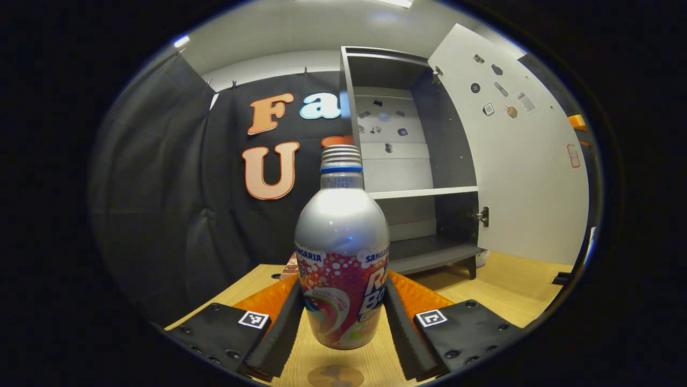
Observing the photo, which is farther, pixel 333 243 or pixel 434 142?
pixel 434 142

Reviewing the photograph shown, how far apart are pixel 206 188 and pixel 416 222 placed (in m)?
0.991

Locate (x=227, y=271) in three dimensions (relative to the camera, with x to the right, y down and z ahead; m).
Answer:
(-0.614, 0.472, 0.676)

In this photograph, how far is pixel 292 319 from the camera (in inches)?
3.05

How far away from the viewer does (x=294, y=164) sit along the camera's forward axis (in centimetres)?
76.2

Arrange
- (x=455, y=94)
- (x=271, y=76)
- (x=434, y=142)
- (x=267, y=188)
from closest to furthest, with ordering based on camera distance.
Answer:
(x=455, y=94)
(x=434, y=142)
(x=267, y=188)
(x=271, y=76)

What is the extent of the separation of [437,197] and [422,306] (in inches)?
24.33

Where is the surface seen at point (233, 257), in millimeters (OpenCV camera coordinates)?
(-583, 389, 731)

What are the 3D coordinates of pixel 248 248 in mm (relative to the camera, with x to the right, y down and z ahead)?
(-493, 324, 770)

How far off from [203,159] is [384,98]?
3.186 ft

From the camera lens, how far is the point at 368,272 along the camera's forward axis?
0.085 m

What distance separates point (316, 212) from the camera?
9.2 centimetres

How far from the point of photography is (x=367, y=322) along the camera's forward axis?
0.303ft

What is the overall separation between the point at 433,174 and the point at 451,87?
1.322 feet

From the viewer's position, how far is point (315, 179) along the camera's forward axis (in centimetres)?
76.4

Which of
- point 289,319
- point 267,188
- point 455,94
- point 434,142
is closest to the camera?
point 289,319

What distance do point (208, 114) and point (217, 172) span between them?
1.468 feet

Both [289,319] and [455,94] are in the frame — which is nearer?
[289,319]

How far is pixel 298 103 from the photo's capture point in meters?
0.811

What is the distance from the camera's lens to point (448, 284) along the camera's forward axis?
0.386 meters

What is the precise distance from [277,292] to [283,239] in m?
0.726

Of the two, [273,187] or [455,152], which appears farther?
[273,187]

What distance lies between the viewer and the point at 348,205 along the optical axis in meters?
0.091
